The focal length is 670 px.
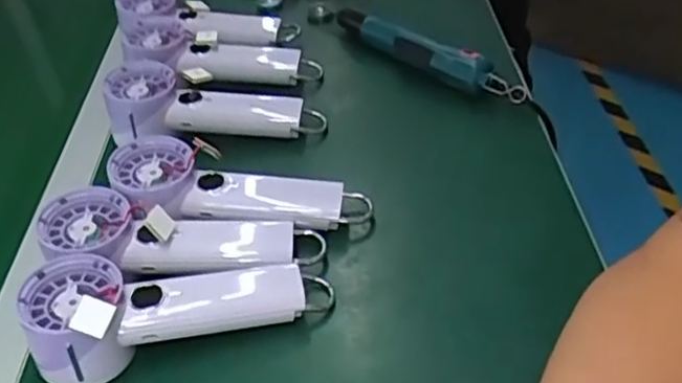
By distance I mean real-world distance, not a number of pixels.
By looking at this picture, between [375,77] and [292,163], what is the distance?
124mm

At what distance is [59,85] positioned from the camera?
1471mm

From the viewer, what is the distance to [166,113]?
58.8cm

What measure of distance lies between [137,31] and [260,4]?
0.670 feet

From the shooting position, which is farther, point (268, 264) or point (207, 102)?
point (207, 102)

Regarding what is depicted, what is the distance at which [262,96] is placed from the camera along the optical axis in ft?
1.961

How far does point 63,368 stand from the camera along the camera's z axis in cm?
40.6

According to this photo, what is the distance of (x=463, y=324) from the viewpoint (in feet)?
1.504

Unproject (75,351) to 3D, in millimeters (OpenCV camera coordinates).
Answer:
(-157, 95, 393)

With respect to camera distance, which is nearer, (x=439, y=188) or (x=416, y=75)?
(x=439, y=188)

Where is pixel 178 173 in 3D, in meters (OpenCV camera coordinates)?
(-0.122, -0.014, 0.499)

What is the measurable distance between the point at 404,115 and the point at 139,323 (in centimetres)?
31.3

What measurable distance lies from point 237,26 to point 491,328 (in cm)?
42.9

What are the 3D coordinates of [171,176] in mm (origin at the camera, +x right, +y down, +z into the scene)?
(-129, -12, 501)

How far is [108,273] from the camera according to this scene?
1.398 ft

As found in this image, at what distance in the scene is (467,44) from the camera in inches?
44.89

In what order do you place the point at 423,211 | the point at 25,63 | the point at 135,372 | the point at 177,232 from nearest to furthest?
the point at 135,372
the point at 177,232
the point at 423,211
the point at 25,63

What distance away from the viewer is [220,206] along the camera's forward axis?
1.627ft

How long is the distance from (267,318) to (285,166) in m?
0.218

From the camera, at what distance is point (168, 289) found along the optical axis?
0.431 meters

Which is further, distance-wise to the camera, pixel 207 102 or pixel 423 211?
pixel 207 102

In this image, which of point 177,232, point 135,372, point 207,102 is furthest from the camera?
point 207,102

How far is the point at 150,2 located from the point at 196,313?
16.71 inches
